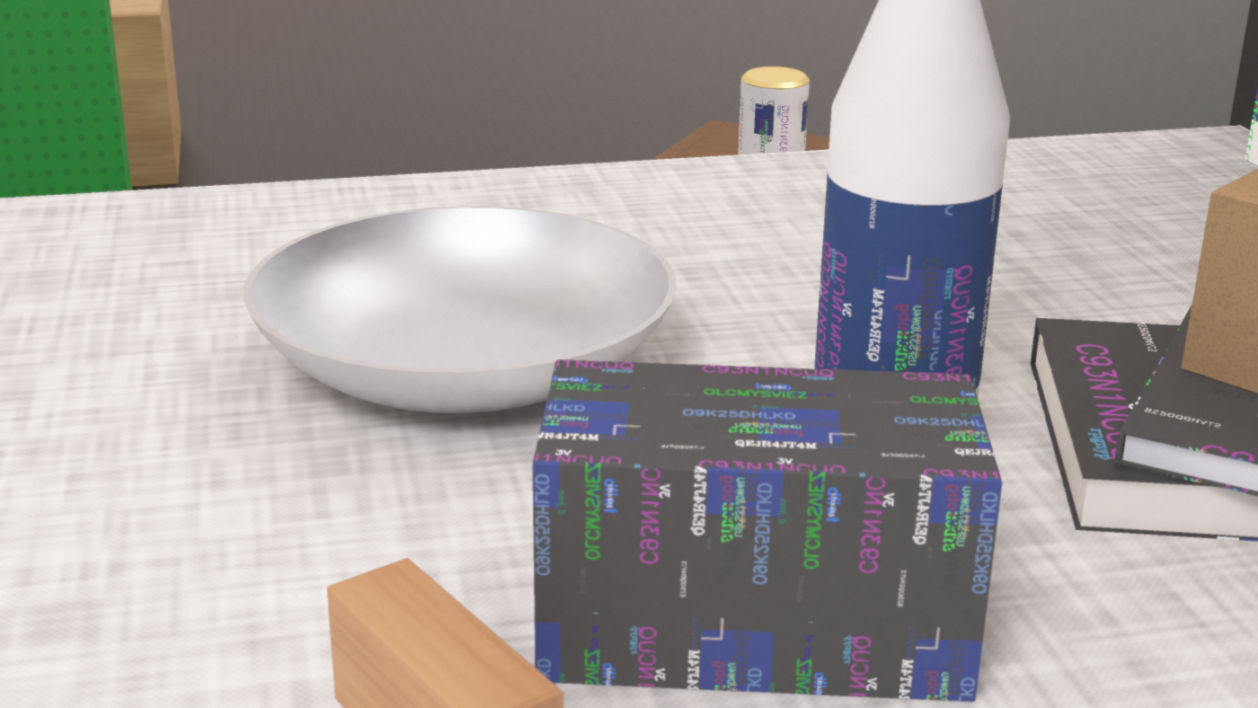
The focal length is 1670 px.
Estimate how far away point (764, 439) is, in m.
0.483
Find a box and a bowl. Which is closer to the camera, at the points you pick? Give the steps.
Box: pixel (763, 530), depth ≈ 47.4 cm
Bowl: pixel (457, 304), depth ≈ 74.4 cm
Comparison: 47.4 < 74.4
Closer: box
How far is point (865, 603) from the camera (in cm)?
48.3
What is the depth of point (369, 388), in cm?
62.0
